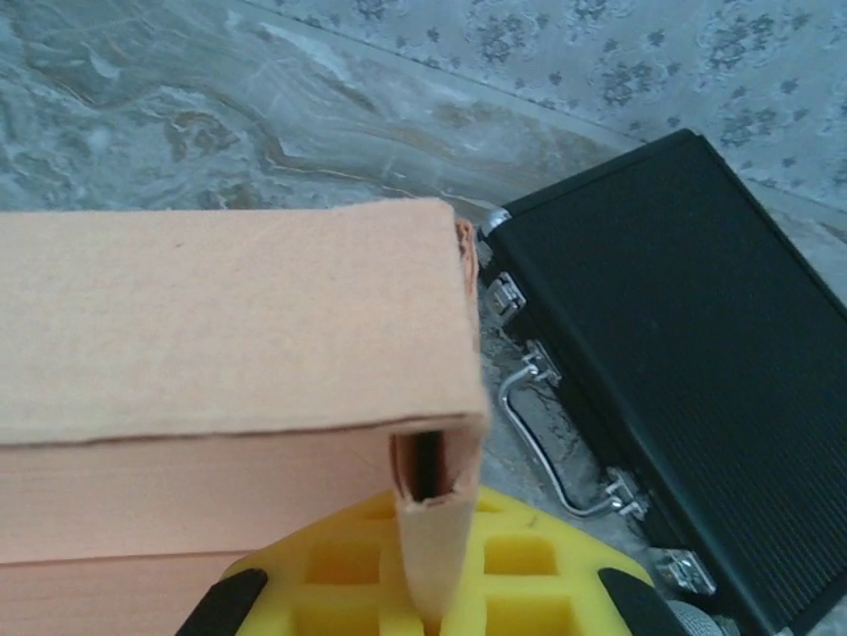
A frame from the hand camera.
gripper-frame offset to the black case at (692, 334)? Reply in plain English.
In the gripper's frame, the offset from the fingertips to the black case at (692, 334) is 0.170 meters to the right, 0.077 meters down and 0.221 meters forward.
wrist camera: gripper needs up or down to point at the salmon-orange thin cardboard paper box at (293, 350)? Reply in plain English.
Shift up.
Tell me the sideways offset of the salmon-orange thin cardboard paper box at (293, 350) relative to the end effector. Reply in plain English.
Probably 0.013 meters to the left.
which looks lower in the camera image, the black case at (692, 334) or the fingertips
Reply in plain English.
The fingertips are lower in the camera image.
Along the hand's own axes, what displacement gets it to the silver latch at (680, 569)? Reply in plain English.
Using the gripper's own axes, the move from the fingertips to the silver latch at (680, 569) is 0.148 meters to the right, 0.187 meters down and 0.138 meters forward.
